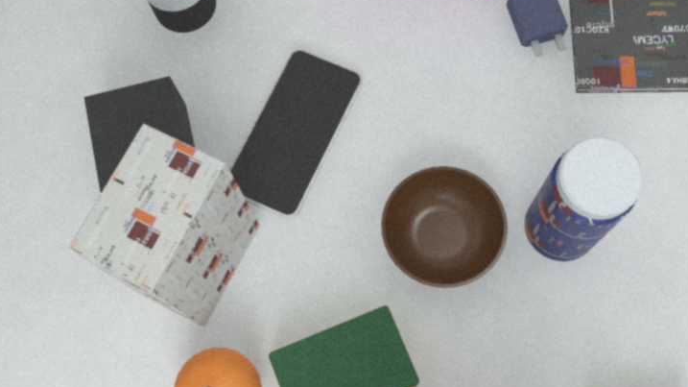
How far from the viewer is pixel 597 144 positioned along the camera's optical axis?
1.898 ft

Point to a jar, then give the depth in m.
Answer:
[583, 198], 0.567 m

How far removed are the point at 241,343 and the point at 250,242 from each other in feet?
0.285

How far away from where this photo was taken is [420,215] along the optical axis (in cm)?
71.2

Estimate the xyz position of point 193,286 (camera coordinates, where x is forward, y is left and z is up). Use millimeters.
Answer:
(616, 113, -70)

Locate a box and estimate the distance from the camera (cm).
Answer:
(169, 225), 54.9 cm

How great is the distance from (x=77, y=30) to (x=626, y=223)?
53.3 cm

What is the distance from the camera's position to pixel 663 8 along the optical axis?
754 mm

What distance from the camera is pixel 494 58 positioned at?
0.758 metres

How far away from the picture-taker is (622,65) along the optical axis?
2.425 ft

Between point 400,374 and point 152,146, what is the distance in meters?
0.258

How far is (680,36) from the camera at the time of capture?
2.445ft

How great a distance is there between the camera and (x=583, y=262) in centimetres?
69.7

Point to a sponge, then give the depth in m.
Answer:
[344, 370], 0.644 m

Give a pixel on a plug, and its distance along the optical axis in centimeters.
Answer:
(537, 17), 74.3 centimeters

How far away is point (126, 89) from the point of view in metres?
0.697

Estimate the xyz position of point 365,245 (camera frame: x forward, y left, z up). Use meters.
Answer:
(0.711, -0.018, -0.045)

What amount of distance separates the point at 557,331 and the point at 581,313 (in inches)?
0.99
